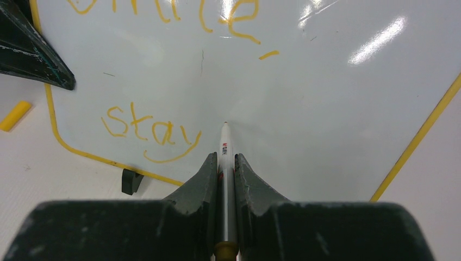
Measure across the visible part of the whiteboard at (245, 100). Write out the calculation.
Physical span ≈ 36.8 cm
Edges: (49, 100), (439, 100)
Span in the image = 439 - 49 = 390 px
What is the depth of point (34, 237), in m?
0.032
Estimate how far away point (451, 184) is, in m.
0.336
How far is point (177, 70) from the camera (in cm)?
21.3
